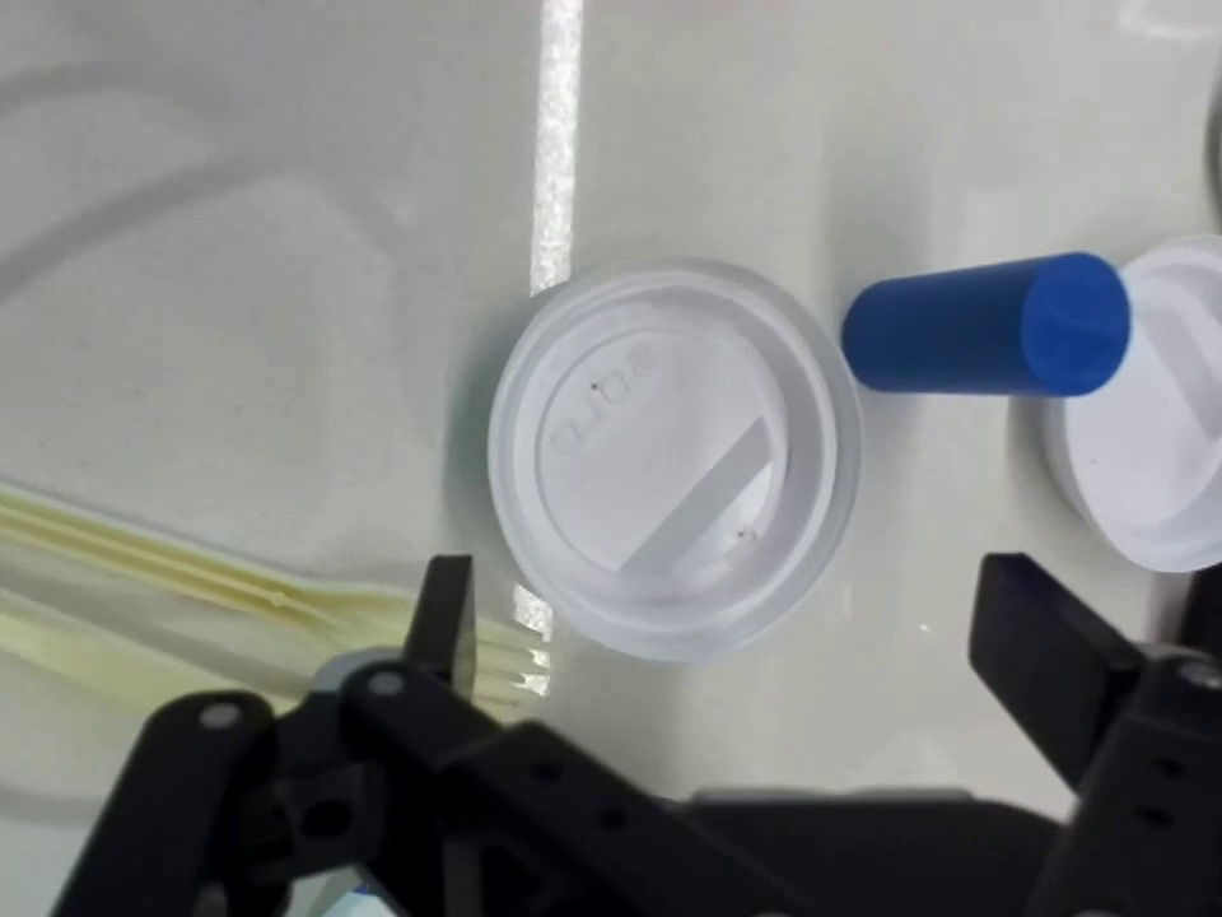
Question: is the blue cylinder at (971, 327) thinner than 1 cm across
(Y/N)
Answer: N.

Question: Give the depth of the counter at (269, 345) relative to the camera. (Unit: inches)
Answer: 7.9 in.

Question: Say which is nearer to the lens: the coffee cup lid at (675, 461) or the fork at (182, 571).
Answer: The fork.

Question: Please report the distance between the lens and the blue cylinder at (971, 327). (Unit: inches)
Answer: 7.8 in.

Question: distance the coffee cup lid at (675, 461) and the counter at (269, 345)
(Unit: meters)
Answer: 0.100 m.

